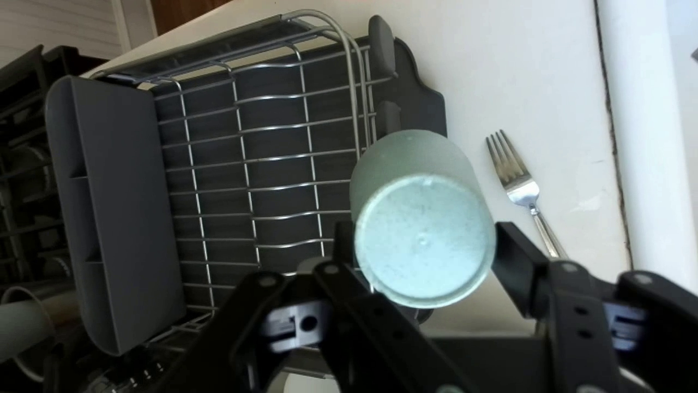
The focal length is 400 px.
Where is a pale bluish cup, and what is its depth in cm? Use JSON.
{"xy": [425, 238], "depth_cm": 15.5}
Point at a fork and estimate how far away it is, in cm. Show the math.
Location: (519, 184)
Edges: (516, 203), (539, 189)
Span in the image = sqrt((539 - 516)**2 + (203 - 189)**2) = 27 px
Actual span ~ 2.4 cm
Distance from the camera = focal length * actual span / span in the image = 400 * 2.4 / 27 = 35.6 cm
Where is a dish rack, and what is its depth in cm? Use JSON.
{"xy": [268, 123], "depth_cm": 44.8}
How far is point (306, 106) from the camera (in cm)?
41.6
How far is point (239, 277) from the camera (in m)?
0.503
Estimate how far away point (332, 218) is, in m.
0.429
